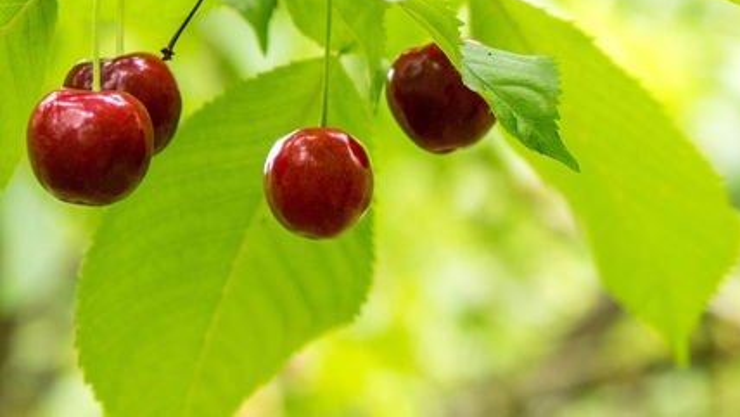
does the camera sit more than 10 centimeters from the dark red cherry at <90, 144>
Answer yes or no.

Yes.

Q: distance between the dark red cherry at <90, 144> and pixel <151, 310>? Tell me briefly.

Straight line: 7.1 centimeters.

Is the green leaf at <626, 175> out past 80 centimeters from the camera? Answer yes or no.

No.

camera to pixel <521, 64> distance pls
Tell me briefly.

It's 24.5 centimeters away.

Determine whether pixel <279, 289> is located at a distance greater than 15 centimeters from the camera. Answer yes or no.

Yes.

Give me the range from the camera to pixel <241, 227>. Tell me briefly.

It's roughly 30.8 centimeters from the lens.

